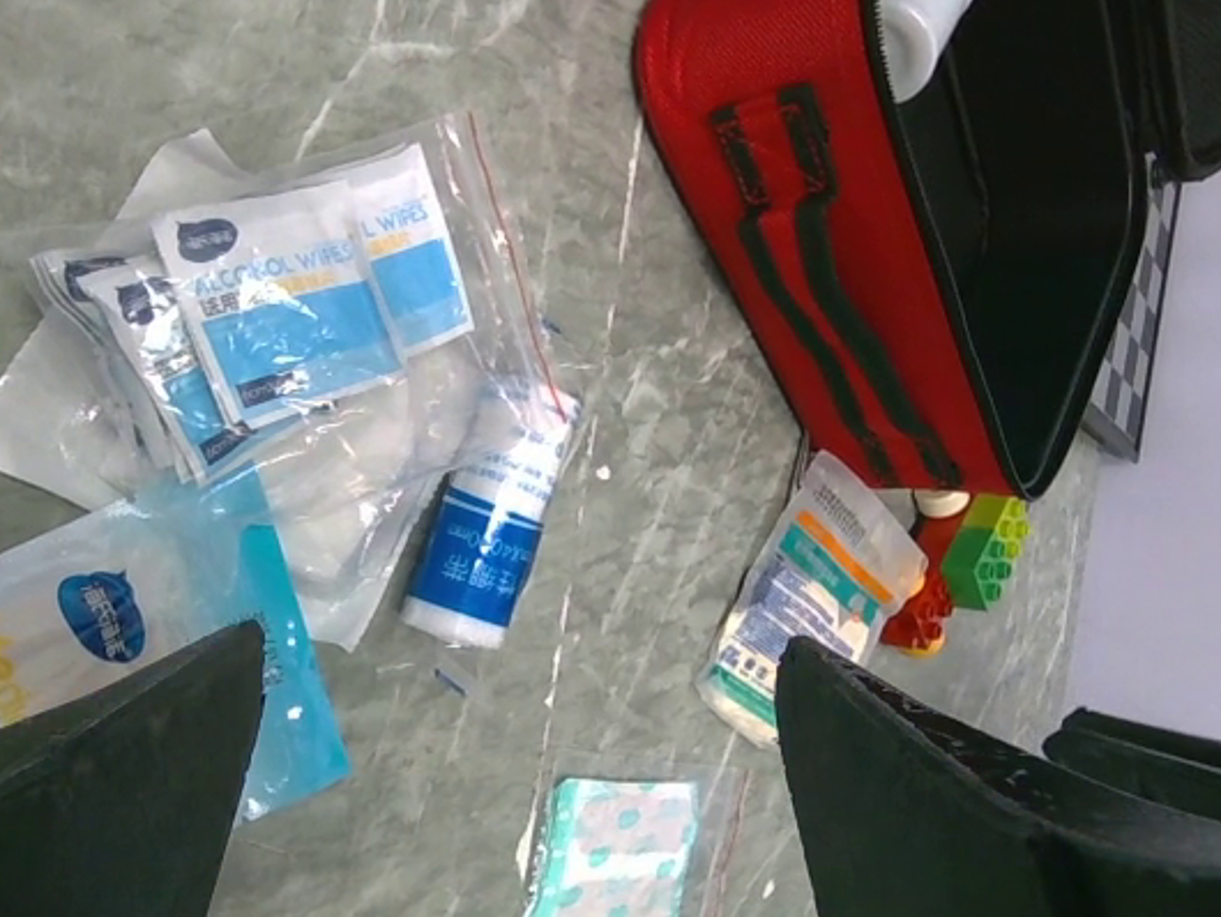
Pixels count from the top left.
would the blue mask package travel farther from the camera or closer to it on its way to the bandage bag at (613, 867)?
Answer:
Farther.
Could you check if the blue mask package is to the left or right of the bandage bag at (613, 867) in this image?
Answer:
Left.
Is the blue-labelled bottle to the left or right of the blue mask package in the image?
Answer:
Right.
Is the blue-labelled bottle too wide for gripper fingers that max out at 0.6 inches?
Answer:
Yes.
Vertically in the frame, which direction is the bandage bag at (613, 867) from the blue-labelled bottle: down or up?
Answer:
Down.
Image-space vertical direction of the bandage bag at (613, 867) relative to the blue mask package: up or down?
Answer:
Down.
